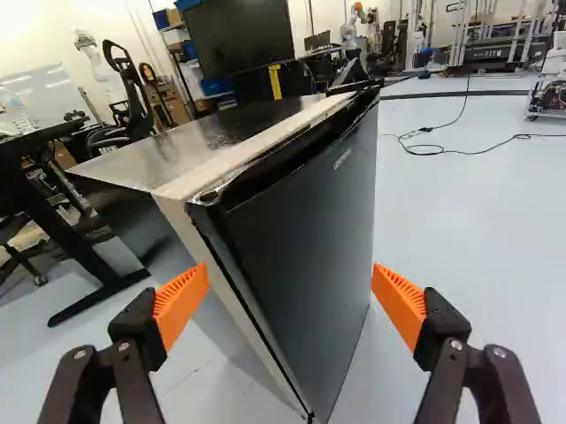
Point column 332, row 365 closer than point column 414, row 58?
Yep.

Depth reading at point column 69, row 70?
307.8cm.

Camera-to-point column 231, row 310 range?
30.1cm.

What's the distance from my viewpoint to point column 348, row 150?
35.3cm.

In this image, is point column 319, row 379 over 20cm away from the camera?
Yep.

